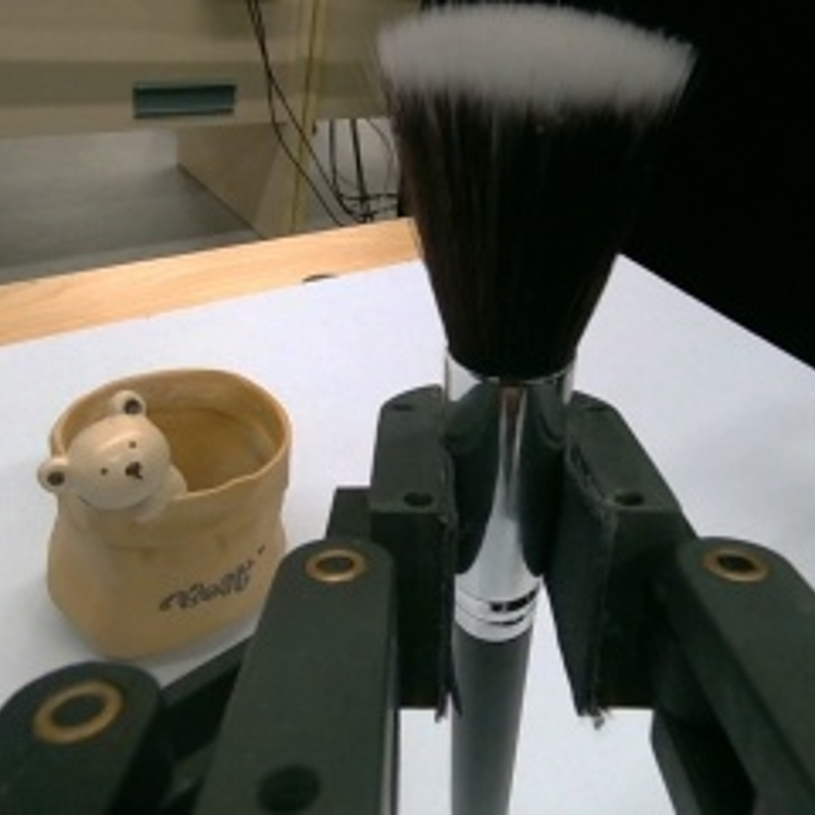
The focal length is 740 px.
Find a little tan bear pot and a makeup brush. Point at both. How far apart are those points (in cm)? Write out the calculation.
Little tan bear pot: at (171, 511), depth: about 22.5 cm
Makeup brush: at (497, 511), depth: about 8.8 cm
Gap across the image: about 8.7 cm
Depth gap = 22.5 - 8.8 = 13.7 cm
Straight-line distance = sqrt(gap across the image^2 + depth gap^2) = sqrt(8.7^2 + 13.7^2) = 16.2 cm
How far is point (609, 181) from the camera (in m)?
0.07
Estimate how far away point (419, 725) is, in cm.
26.4
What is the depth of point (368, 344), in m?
0.45
